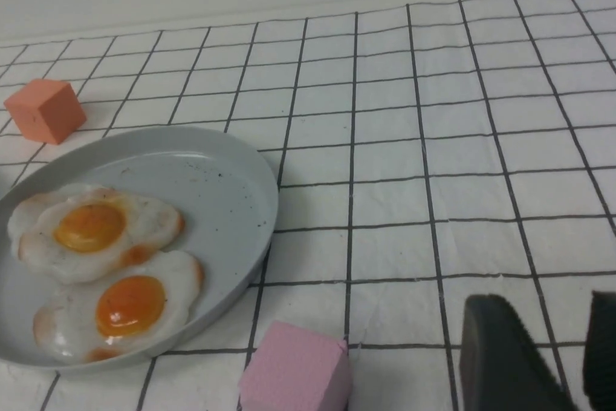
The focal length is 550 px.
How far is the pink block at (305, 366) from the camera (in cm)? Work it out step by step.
True size ≈ 4.3 cm
Opposite edges: (247, 366), (350, 366)
Apparent size = 350 - 247 = 103 px
Distance from the camera = focal length × true size / apparent size = 550 × 4.3 / 103 = 23.0 cm
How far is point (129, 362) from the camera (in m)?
0.260
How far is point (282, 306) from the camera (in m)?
0.284
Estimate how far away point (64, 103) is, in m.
0.421
